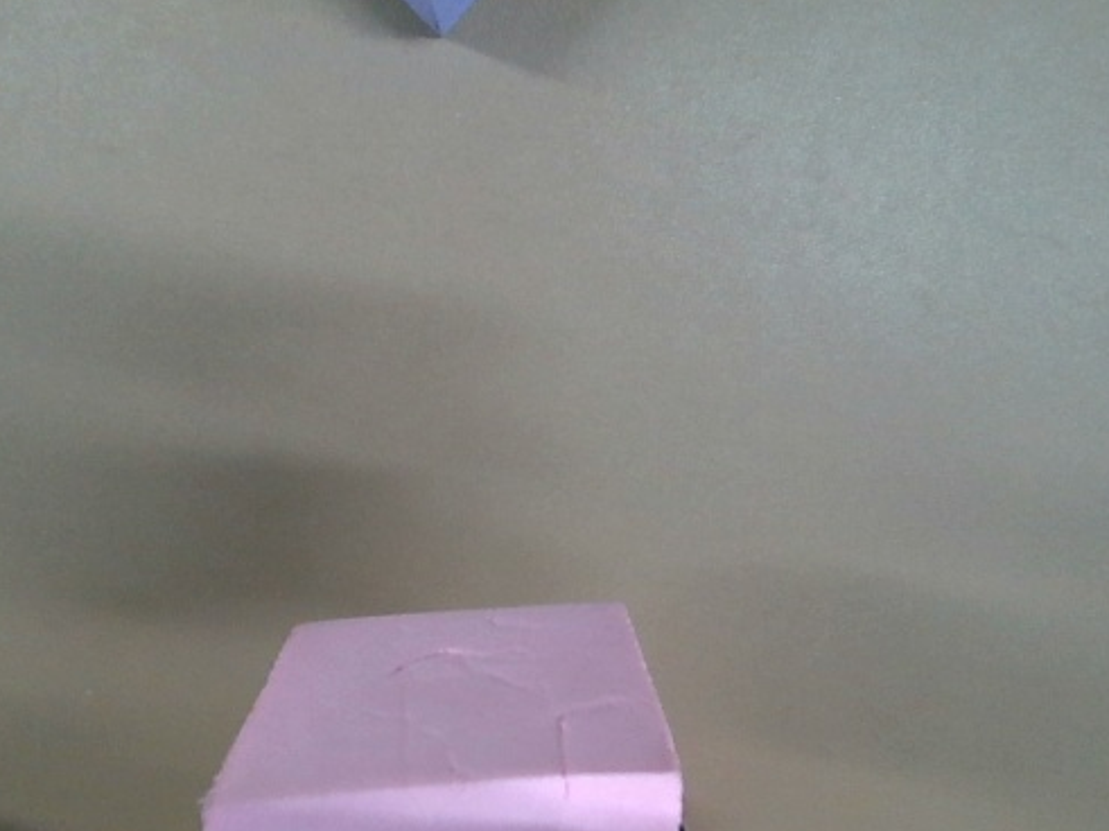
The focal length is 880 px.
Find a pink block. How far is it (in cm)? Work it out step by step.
Location: (443, 807)
Opposite edges: (204, 818), (678, 818)
Span in the image = 678 − 204 = 474 px
Real span ≈ 6.3 cm
Distance from the camera = focal length × real span / span in the image = 880 × 6.3 / 474 = 11.7 cm
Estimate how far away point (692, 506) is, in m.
0.343
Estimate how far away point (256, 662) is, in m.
0.365
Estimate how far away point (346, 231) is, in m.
0.317
